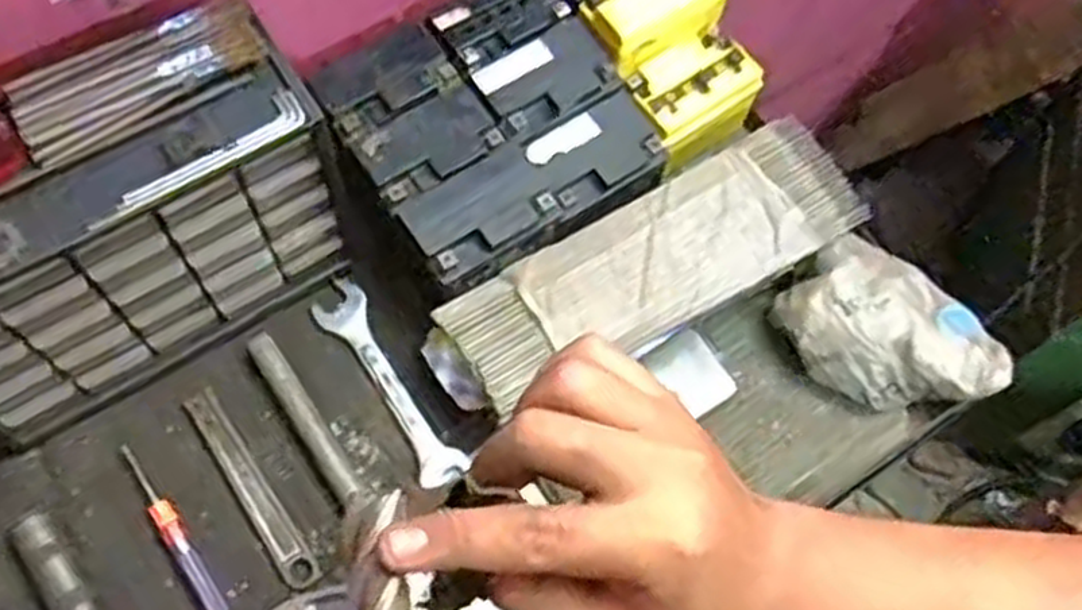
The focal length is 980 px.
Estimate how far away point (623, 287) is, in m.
0.734
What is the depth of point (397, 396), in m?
0.769
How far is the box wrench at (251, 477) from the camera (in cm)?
73.2
